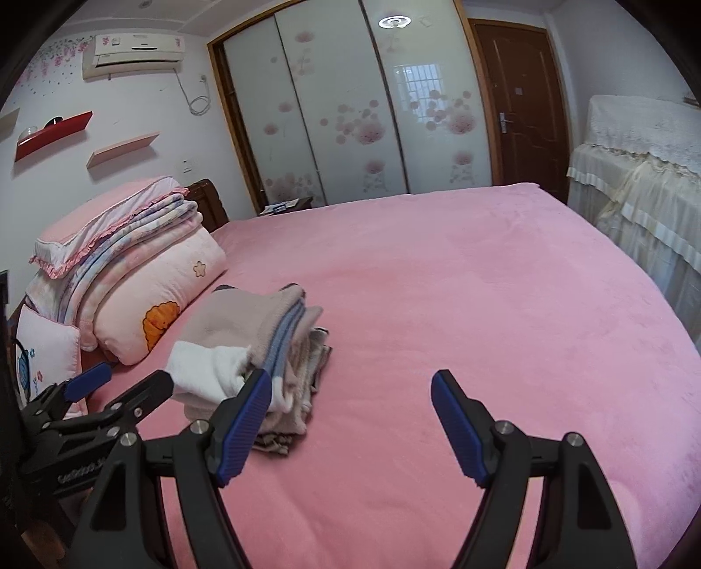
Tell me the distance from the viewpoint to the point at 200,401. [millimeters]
approx. 333mm
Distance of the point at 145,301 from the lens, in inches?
approx. 25.5in
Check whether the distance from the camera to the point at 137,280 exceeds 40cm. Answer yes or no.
yes
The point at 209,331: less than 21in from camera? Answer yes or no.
yes
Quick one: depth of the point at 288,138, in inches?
approx. 75.1in
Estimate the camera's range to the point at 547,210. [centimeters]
approx. 83.4cm
